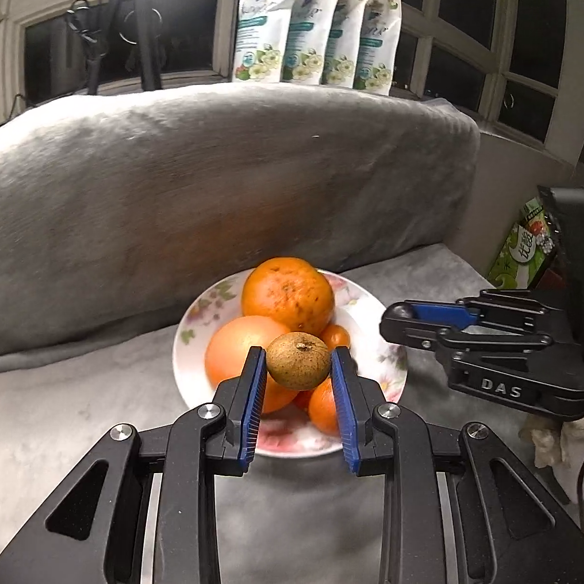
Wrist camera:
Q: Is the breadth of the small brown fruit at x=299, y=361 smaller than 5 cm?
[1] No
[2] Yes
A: 2
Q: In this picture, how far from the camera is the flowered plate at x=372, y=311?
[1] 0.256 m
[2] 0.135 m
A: 1
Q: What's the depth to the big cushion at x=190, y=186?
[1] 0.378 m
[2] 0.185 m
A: 2
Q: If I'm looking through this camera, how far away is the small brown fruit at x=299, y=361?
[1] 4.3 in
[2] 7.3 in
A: 1
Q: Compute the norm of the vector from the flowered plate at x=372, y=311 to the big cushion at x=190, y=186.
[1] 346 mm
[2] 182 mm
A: 2
